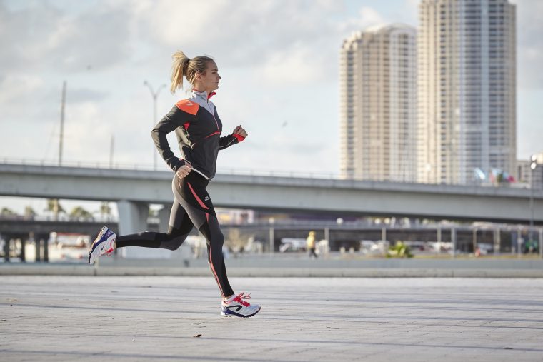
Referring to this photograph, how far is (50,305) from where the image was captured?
28.5 feet

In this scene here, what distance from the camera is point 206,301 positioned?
9570 mm

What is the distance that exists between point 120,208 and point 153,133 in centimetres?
4993

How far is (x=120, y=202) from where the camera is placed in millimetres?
56812

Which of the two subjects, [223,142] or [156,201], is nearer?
[223,142]

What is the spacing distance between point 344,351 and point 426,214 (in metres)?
53.2

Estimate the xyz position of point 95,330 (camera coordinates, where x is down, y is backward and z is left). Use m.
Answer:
(1.01, -6.01, 1.19)

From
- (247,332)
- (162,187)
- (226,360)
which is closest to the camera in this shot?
(226,360)

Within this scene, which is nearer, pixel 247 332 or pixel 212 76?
pixel 247 332

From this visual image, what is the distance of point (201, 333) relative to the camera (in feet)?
18.9

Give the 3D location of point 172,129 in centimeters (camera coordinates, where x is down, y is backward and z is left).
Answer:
(-44, -755, 84)

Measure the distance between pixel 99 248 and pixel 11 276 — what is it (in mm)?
12296

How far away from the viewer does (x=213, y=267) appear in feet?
24.8

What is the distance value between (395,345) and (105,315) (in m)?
3.12

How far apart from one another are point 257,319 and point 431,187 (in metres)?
50.2

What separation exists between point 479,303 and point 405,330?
324cm

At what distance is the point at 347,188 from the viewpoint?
184 ft

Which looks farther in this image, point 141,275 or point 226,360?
point 141,275

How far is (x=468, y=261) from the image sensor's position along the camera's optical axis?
1240 inches

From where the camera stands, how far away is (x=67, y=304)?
8.77m

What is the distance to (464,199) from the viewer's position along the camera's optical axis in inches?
2237

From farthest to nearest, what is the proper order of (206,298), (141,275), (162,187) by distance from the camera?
(162,187)
(141,275)
(206,298)

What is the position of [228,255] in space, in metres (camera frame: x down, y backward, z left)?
(6.63, -78.44, 3.76)
